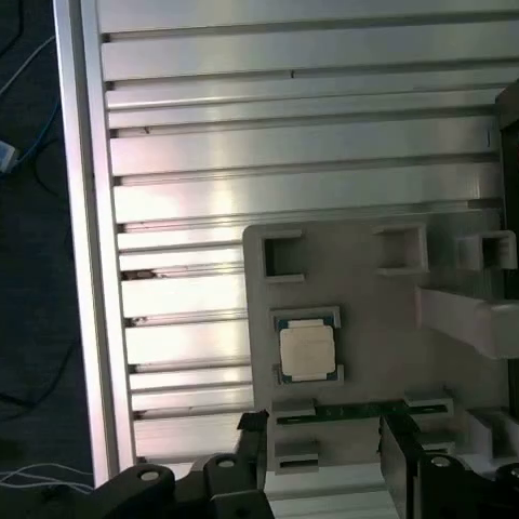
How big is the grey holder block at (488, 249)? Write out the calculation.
Physical size ≈ 4.4 cm
Endpoints: (457, 251), (515, 249)
Apparent size = √((515 - 457)² + (251 - 249)²) = 58 px
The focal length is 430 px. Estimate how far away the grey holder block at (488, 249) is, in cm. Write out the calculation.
Depth = focal length × physical size / apparent size = 430 × 4.4 / 58 = 32.6 cm
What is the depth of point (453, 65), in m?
0.360
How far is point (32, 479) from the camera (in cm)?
116.9
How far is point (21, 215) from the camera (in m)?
1.132
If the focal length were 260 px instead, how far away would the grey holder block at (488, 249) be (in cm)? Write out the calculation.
Depth = focal length × physical size / apparent size = 260 × 4.4 / 58 = 19.7 cm
